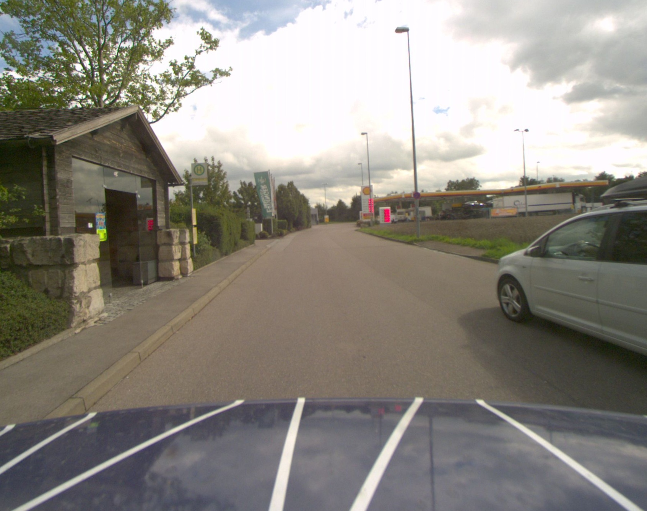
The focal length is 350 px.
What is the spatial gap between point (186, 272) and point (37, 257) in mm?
4821

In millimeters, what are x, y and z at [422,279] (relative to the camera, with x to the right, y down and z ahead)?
(2637, 633, 9668)

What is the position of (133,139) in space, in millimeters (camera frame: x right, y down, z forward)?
(-4182, -2539, 7191)

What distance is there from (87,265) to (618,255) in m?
6.52

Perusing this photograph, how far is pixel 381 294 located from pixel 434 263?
18.4 feet

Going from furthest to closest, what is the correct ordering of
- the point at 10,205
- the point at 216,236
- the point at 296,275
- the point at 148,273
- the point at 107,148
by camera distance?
the point at 216,236, the point at 296,275, the point at 148,273, the point at 107,148, the point at 10,205

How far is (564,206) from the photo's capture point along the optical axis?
63.2 meters

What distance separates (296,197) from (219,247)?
123ft

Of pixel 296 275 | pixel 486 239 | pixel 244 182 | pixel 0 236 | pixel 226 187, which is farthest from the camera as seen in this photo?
pixel 244 182

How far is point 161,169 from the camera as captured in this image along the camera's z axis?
835 cm

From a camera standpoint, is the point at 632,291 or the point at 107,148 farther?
the point at 107,148

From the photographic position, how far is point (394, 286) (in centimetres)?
884

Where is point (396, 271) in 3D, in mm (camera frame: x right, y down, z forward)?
(2242, 482, 11102)

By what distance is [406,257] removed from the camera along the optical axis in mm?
14841

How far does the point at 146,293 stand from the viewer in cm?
786

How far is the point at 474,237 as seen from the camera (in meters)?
16.5

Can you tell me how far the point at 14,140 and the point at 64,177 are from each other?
778 mm

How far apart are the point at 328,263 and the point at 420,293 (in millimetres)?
5861

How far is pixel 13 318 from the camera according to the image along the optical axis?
152 inches

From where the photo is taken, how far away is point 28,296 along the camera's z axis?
4.32 meters

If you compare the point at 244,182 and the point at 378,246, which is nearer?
the point at 378,246

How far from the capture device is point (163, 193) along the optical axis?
883 cm
